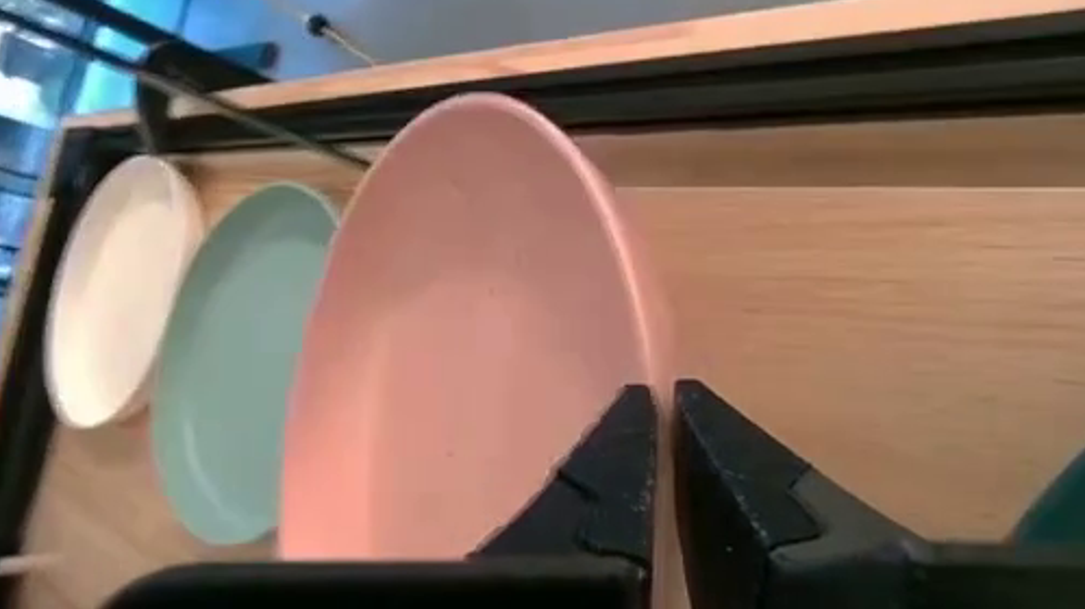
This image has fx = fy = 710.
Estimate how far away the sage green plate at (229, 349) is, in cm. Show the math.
Physical size ~ 18.8 cm
Edge pixels: (198, 535), (269, 188)
Size in pixels = sqrt((269 - 198)**2 + (535 - 188)**2) = 354 px
Depth = focal length * physical size / size in pixels = 710 * 18.8 / 354 = 37.7 cm
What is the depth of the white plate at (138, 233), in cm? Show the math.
Physical size ~ 18.8 cm
Edge pixels: (72, 425), (160, 161)
Size in pixels = sqrt((160 - 72)**2 + (425 - 161)**2) = 278 px
Depth = focal length * physical size / size in pixels = 710 * 18.8 / 278 = 48.0 cm
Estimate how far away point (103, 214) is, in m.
0.530
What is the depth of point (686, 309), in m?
0.198
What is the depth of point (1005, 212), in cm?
15.9
